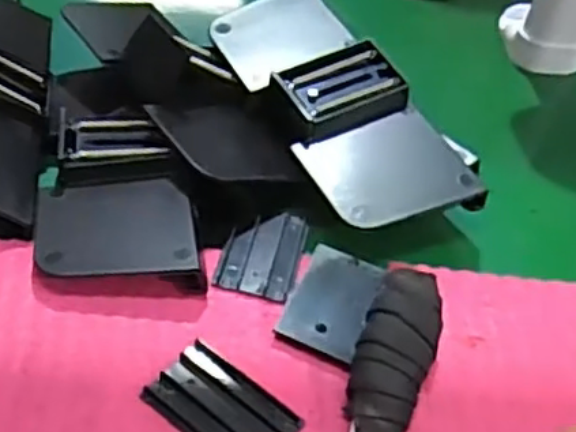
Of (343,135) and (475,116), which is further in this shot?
(475,116)

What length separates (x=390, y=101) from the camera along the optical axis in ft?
1.408

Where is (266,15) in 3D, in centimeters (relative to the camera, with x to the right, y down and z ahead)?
(-1.2, -11.0, 46.1)

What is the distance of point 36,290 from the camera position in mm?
358

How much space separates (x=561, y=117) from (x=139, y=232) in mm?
274

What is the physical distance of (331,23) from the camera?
0.460 metres

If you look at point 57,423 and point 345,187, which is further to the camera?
point 345,187

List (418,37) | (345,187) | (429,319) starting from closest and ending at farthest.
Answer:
1. (429,319)
2. (345,187)
3. (418,37)

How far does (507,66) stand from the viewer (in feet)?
1.766

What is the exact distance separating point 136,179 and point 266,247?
0.069 metres

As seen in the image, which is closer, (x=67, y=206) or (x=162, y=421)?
(x=162, y=421)

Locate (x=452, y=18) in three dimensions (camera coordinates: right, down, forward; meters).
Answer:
(0.110, -0.133, 0.578)

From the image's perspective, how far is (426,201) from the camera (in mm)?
398

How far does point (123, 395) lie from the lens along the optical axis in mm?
330

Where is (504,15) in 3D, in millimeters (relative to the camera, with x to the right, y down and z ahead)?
(141, -132, 566)

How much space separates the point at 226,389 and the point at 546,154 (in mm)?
247

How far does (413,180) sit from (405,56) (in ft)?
0.593

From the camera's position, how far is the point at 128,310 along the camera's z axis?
0.359 metres

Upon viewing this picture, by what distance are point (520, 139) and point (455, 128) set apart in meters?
0.037

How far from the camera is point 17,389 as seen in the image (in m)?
0.325

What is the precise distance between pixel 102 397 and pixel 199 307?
2.33 inches

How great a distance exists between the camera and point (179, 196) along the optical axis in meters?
0.385

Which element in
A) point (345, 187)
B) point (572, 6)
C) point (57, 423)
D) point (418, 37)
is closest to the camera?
point (57, 423)
